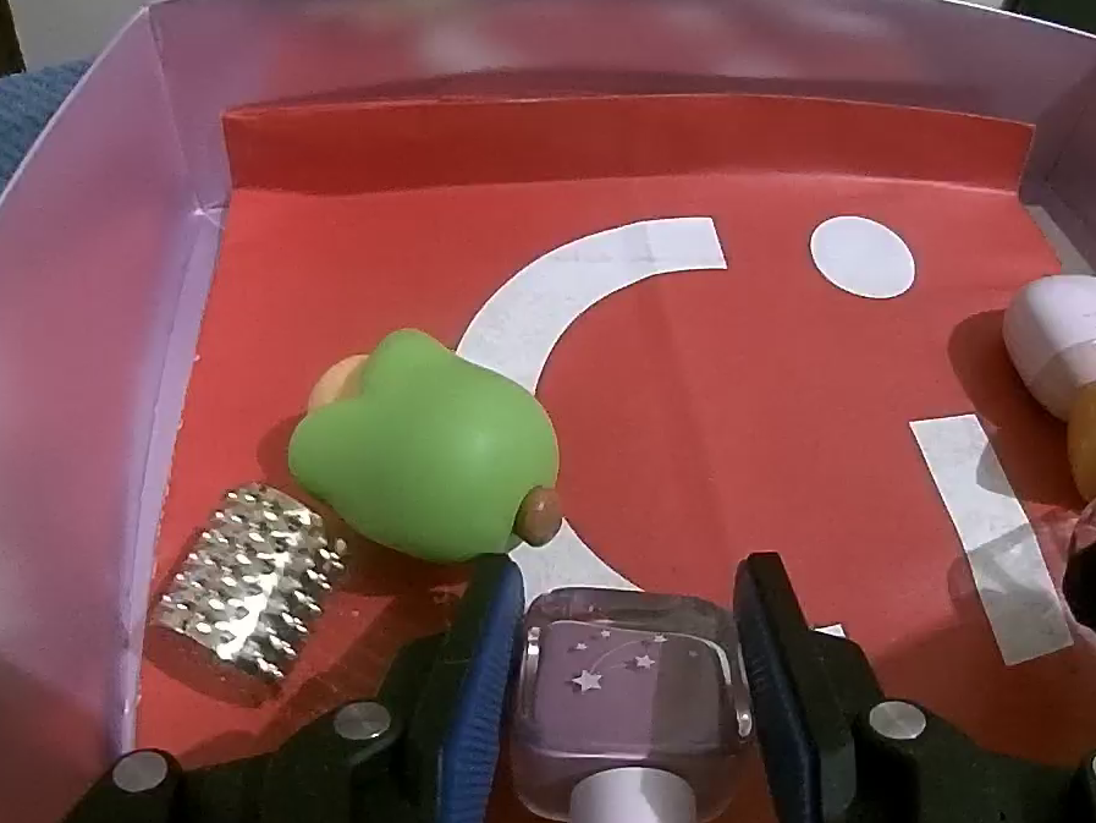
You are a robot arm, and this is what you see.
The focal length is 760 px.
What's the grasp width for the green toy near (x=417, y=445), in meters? 0.033 m.
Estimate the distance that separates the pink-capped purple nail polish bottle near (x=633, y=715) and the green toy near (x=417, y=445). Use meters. 0.052 m.
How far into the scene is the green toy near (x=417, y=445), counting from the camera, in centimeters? 11.4 cm.
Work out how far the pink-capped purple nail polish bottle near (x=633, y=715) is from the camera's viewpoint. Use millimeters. 101 mm.
